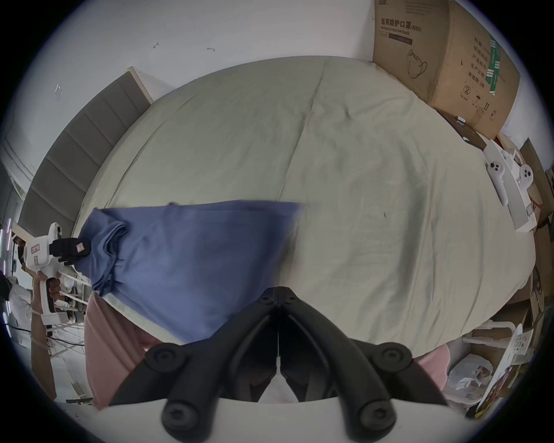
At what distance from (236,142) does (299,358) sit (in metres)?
0.304

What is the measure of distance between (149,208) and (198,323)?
22.2 centimetres

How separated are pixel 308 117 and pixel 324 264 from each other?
0.266 meters

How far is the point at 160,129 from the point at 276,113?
15.69 inches

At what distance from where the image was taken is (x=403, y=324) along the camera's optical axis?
0.117 m

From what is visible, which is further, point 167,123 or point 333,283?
point 167,123

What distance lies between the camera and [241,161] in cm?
24.2

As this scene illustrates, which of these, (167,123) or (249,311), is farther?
(167,123)

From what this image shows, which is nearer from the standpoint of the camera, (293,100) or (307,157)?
(307,157)

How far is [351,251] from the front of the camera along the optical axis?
0.163 m

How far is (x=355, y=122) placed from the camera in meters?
0.249

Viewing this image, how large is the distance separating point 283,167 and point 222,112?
269 millimetres

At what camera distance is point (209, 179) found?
237 mm

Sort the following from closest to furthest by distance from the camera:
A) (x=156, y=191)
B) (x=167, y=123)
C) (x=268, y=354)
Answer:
(x=268, y=354) → (x=156, y=191) → (x=167, y=123)

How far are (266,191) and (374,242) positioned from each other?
0.479 ft

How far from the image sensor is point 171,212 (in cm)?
20.2

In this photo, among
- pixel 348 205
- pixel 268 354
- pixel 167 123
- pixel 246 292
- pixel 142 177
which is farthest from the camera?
pixel 167 123

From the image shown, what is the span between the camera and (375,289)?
0.141 m

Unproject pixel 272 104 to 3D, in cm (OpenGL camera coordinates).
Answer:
(-1.0, 26.7, -31.2)

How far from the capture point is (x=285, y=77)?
39.8 cm

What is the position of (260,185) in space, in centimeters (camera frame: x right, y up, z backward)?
(-2.1, 4.8, -21.5)

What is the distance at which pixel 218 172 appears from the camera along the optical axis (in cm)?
24.0

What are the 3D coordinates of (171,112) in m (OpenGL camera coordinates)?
(-0.398, 0.417, -0.446)
